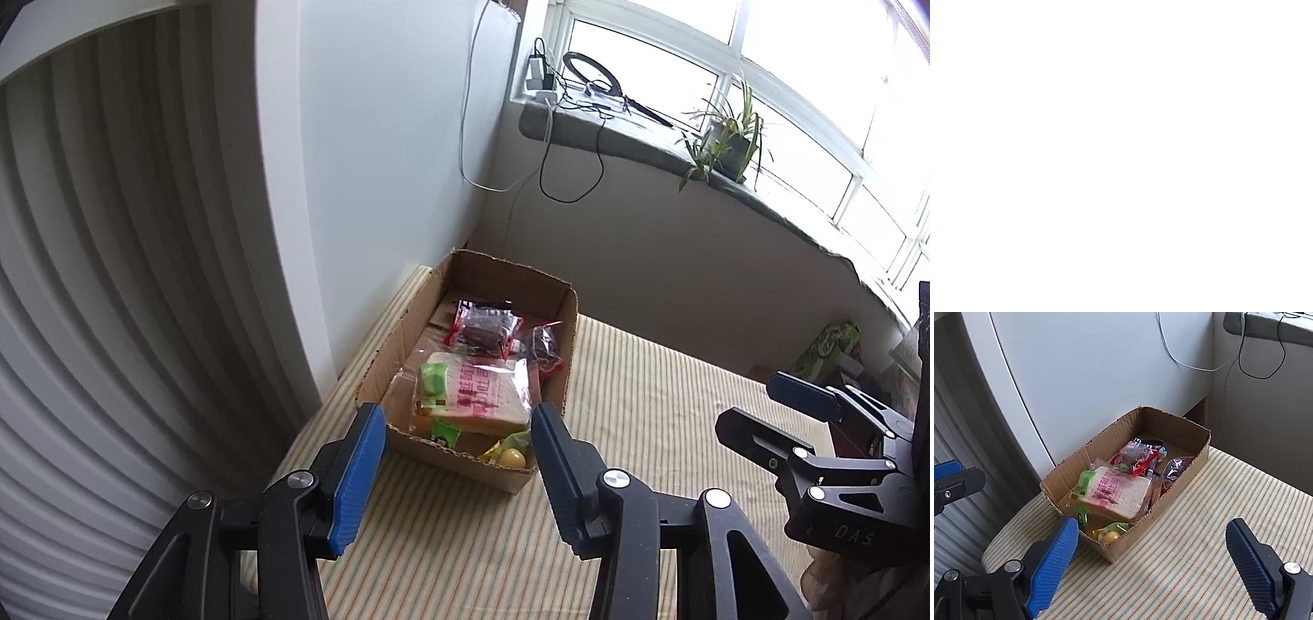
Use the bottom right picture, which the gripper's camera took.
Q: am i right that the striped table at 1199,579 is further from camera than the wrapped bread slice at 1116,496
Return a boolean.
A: False
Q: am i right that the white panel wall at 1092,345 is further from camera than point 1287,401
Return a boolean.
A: False
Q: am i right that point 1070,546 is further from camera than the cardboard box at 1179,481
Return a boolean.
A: False
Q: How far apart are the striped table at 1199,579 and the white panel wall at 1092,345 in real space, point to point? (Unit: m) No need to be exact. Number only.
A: 0.41
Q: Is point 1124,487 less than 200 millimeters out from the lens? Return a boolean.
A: False
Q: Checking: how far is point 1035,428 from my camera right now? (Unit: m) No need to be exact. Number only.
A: 0.39
